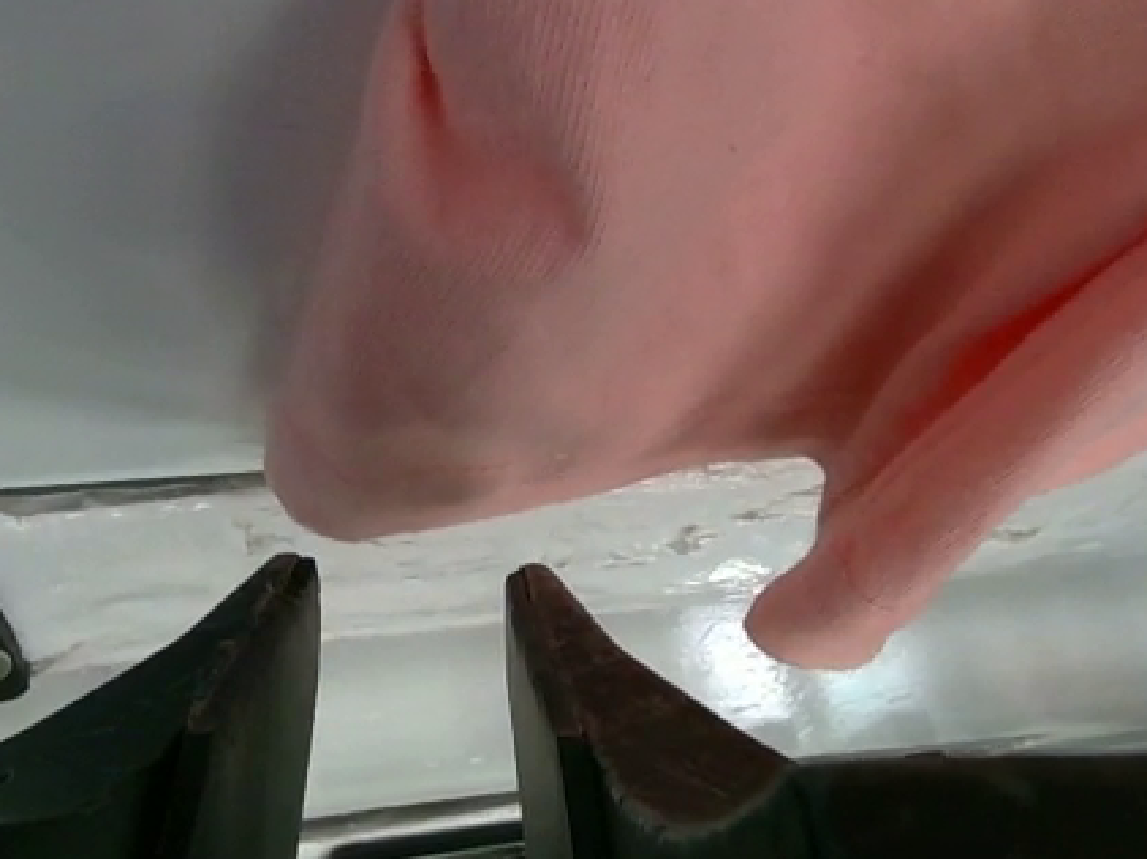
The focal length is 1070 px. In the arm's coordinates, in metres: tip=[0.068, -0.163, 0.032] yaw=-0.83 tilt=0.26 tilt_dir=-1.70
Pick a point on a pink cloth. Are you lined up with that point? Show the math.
Pink cloth: at (862, 129)
Where the gripper would land: (404, 516)
Gap right in the picture ≈ 0.052 m
Gap up in the picture ≈ 0.060 m
Picture right, in the arm's axes = (cos(yaw), sin(yaw)) = (cos(-0.83), sin(-0.83)) = (0.675, -0.738)
Picture up, in the arm's axes = (-sin(yaw), cos(yaw)) = (0.738, 0.675)
Move = gap right × picture right + gap up × picture up = 0.052 × (0.675, -0.738) + 0.060 × (0.738, 0.675) = (0.079, 0.002) m
Goal = tip + move = (0.068, -0.163) + (0.079, 0.002) = (0.147, -0.161) m
Distance to move = √(0.079² + 0.002²) = 0.079 m
Lined up (within 0.02 m)? 0.079 ≥ 0.02, so no
